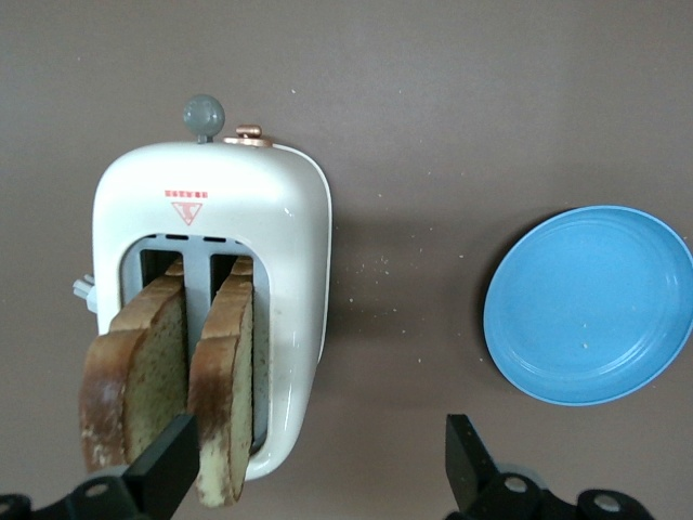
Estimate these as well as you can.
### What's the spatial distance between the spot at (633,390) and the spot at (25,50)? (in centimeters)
64.0

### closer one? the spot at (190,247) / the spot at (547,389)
spot at (190,247)

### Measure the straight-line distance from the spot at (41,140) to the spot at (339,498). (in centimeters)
47.5

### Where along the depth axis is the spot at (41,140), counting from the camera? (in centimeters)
38.1

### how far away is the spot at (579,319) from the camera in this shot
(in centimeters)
41.0

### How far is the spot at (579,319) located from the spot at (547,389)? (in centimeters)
7.7

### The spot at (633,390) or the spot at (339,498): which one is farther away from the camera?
spot at (339,498)

